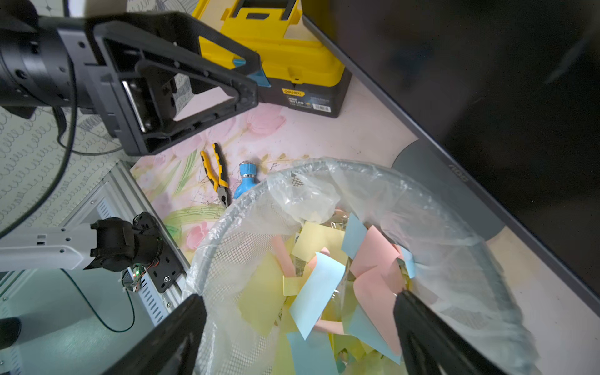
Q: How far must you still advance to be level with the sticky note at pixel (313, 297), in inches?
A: 3.6in from the fingertips.
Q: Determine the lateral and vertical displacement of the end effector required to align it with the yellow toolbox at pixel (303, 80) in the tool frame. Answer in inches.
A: Go 0.3in right and 2.9in up.
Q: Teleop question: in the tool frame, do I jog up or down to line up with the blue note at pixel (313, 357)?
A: Go down.
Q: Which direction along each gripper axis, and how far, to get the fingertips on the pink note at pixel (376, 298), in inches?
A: Move the gripper 3.5in right, 5.2in down and 3.9in forward.
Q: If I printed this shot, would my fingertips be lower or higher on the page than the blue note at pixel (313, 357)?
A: In the shot, the fingertips appear higher than the blue note at pixel (313, 357).
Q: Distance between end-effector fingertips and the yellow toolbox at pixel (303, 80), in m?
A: About 0.371m straight-line.
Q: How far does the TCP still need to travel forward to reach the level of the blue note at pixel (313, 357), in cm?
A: The blue note at pixel (313, 357): 5.3cm.
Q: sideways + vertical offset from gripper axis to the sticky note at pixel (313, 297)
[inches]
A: Go 0.7in right and 4.7in down.
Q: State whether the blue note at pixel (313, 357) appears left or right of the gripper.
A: right
